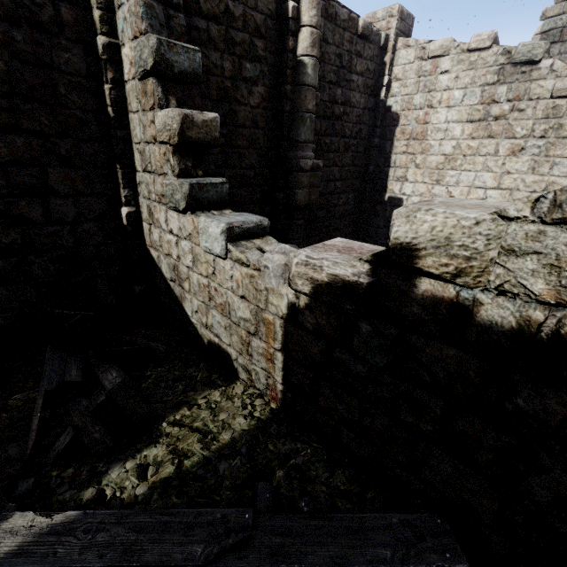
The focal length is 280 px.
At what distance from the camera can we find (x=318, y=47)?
7.28 meters

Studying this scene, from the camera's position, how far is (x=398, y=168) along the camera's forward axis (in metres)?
10.8

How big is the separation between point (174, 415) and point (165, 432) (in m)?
0.28

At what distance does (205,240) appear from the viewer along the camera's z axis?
4.03m

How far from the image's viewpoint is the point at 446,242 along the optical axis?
190 centimetres

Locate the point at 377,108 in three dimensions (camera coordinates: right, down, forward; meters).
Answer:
(3.53, -6.55, 10.61)

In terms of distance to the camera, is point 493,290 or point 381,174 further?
point 381,174

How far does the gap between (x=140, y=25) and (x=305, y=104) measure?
4479 mm

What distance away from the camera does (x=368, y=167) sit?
37.2 ft

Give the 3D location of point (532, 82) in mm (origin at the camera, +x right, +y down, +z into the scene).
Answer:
(6865, -5544, 7832)

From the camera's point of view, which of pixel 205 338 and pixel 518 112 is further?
pixel 518 112

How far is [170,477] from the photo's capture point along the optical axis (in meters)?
2.97

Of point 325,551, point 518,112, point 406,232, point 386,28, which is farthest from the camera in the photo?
point 386,28

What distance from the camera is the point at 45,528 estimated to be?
2318 mm

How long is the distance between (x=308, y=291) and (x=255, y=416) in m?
1.99

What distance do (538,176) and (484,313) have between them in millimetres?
9305

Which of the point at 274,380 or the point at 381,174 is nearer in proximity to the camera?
the point at 274,380

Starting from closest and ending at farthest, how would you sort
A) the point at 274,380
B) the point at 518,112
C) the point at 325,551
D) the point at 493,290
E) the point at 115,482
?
the point at 493,290 → the point at 325,551 → the point at 115,482 → the point at 274,380 → the point at 518,112

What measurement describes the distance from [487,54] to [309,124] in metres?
5.81

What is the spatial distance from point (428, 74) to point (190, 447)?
12347 mm

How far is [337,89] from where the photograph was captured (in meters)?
9.02

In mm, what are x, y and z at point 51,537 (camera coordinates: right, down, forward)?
(-1850, 2027, 2264)

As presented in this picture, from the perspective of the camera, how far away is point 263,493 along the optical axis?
2.63 m
